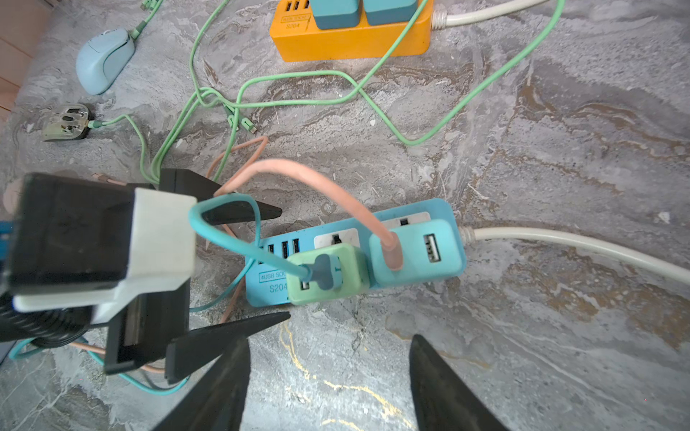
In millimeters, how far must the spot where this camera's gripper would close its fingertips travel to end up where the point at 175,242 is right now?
73

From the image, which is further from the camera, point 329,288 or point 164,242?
point 329,288

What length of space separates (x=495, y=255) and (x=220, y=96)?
0.32 metres

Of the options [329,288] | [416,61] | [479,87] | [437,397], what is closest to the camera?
[437,397]

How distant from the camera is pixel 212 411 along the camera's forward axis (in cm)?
6.6

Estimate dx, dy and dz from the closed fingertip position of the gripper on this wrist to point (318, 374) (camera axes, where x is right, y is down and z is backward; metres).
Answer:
(-0.011, 0.069, -0.095)

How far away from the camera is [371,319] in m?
0.19

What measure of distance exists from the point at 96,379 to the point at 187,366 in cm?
22.7

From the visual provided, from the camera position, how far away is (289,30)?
24.5cm

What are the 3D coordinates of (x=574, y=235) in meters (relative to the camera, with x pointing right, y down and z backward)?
(0.161, 0.014, -0.158)

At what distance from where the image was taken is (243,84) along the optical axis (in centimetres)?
29.3

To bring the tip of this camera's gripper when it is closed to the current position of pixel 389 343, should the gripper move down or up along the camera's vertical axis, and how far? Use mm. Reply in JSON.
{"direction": "down", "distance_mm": 41}

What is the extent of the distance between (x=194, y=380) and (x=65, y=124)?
419mm

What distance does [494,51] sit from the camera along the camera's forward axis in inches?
8.15

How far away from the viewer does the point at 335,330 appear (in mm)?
194

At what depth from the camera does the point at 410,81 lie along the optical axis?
0.23 metres

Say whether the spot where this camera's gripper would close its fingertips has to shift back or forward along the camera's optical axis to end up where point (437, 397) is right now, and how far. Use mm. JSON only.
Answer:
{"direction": "back", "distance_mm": 24}

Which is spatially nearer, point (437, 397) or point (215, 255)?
point (437, 397)

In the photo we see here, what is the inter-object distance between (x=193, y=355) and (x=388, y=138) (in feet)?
0.68

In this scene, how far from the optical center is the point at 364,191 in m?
0.21

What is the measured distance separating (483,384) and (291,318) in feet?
0.47

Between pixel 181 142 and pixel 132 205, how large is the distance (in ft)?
0.84

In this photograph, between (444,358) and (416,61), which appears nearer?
(444,358)

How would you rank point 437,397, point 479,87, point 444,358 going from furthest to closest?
point 479,87 > point 444,358 > point 437,397

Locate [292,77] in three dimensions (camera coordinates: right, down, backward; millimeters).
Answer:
(-43, -141, -271)

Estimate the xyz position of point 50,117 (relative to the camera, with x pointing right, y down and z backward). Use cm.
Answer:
(-49.6, -15.7, -42.5)

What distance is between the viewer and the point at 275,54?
28.8 centimetres
